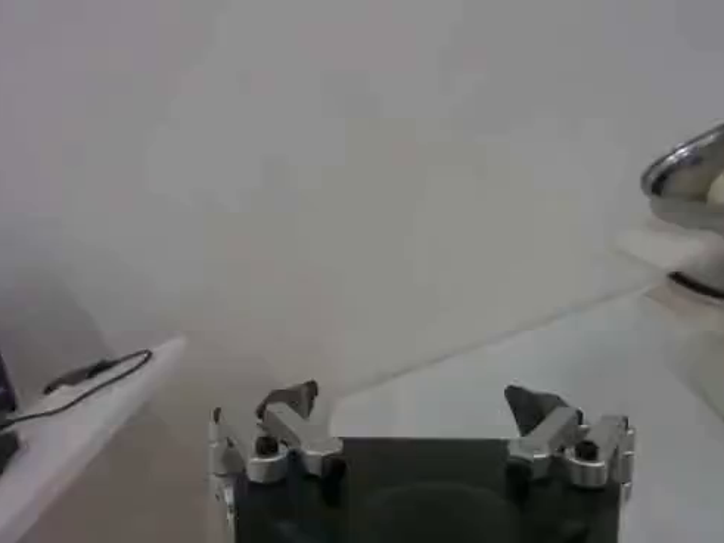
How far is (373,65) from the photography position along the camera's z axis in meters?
0.64

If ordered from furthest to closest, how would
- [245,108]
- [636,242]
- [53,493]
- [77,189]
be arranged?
[77,189], [245,108], [53,493], [636,242]

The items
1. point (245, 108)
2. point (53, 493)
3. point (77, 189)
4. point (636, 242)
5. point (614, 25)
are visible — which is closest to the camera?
point (636, 242)

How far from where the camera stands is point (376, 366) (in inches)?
30.68

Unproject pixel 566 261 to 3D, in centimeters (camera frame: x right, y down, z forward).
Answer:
(29.6, -1.4, 68.5)

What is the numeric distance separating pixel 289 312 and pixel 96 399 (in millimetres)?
288

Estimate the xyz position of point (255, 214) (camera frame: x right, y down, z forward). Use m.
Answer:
(-0.154, -0.083, 0.723)

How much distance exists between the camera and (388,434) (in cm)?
63.2

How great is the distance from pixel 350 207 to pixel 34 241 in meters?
0.50

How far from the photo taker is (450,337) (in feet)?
2.45

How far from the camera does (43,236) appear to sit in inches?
30.54

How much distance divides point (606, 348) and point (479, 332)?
0.20 m

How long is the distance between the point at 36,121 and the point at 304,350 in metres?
0.51

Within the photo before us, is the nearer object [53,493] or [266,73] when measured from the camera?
[53,493]

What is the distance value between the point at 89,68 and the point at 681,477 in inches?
32.92

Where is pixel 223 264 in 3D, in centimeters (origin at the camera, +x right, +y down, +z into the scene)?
(-21.0, -1.0, 75.5)

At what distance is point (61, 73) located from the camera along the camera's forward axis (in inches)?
27.24

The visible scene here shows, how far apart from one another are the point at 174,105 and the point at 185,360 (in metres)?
0.40

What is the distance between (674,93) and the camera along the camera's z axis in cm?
59.6

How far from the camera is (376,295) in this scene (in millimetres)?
740

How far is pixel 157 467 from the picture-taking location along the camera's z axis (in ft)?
2.95

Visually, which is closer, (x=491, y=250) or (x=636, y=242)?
(x=636, y=242)

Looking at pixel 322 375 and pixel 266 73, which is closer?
pixel 266 73
